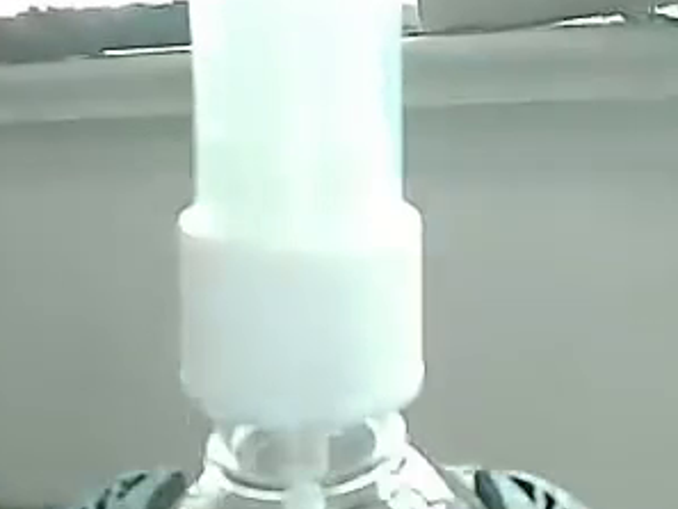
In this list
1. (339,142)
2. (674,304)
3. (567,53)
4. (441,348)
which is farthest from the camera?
(441,348)

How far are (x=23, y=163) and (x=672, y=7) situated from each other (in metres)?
0.357

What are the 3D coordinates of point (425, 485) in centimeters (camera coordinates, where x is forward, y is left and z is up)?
(10.7, -0.9, -2.4)

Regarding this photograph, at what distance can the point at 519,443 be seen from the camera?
0.493m

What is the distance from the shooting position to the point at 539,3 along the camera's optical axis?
0.410 metres

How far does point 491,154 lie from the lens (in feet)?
1.525

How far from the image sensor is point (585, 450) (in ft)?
1.572

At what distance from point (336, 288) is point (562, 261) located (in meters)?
0.383

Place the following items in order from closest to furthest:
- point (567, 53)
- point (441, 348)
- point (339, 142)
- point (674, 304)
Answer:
1. point (339, 142)
2. point (567, 53)
3. point (674, 304)
4. point (441, 348)

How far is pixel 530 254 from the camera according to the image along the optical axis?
469 millimetres

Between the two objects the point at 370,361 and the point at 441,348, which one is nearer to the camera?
the point at 370,361

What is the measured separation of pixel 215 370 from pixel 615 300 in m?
0.384

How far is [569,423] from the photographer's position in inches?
18.87

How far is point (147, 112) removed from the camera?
514 millimetres

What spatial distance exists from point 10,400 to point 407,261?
22.46 inches

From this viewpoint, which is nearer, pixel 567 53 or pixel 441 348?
pixel 567 53

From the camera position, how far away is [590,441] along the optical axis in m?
0.477

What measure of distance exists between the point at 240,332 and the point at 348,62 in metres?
0.026

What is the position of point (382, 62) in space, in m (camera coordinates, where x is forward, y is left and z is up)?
(0.092, -0.004, 0.017)

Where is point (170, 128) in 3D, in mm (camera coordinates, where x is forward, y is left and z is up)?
(530, 86, 64)

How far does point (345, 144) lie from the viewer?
0.091m

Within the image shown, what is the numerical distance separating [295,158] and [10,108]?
490 mm

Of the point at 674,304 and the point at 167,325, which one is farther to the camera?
the point at 167,325
